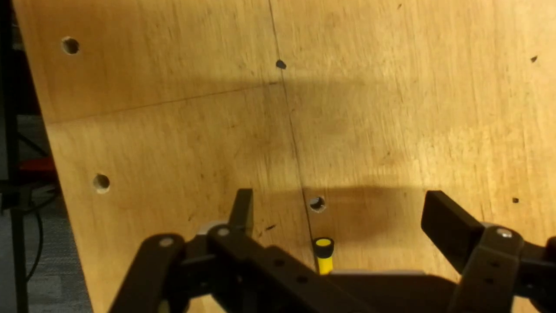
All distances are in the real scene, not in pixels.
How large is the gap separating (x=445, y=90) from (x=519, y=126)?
0.05 m

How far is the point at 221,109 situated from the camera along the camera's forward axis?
189 mm

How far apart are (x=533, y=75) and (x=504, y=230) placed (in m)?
0.14

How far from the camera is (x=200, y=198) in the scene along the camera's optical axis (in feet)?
0.63

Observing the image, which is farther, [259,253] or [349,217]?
[349,217]

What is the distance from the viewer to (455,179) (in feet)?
0.66

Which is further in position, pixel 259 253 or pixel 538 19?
pixel 538 19

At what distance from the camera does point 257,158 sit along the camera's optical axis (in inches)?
7.59

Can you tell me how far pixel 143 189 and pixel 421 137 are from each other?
0.17 meters

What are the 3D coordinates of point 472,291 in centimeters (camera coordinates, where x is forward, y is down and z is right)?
(7.8, 3.3, 4.7)

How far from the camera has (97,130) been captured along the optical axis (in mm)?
187

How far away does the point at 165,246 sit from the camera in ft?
0.34

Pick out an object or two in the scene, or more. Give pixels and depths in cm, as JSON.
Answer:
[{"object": "screwdriver", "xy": [325, 263], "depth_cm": 19.8}]

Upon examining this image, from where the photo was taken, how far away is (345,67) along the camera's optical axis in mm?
192

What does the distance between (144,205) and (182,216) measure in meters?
0.02

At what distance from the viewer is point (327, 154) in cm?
19.7

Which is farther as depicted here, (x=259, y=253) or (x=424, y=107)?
(x=424, y=107)

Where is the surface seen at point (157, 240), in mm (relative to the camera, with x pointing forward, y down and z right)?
(106, 27, -40)
